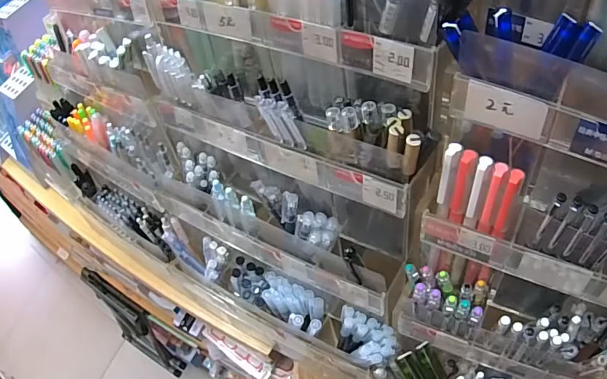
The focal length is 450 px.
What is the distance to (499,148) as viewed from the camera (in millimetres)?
300

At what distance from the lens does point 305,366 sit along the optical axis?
54.6 cm

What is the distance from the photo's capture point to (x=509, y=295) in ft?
1.187

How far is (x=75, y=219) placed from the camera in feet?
2.687

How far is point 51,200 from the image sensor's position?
90.1 centimetres

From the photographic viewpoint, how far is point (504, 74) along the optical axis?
0.256m
